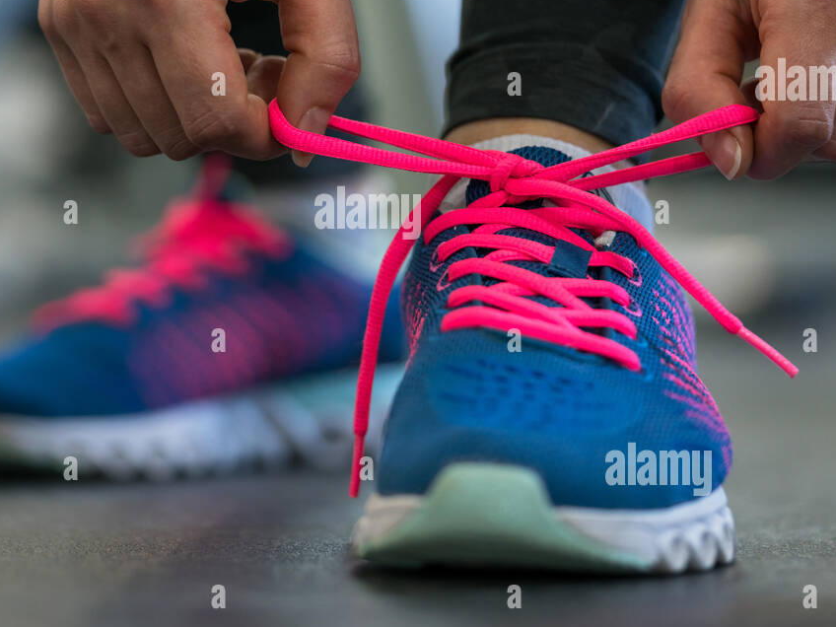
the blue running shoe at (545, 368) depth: 0.525 m
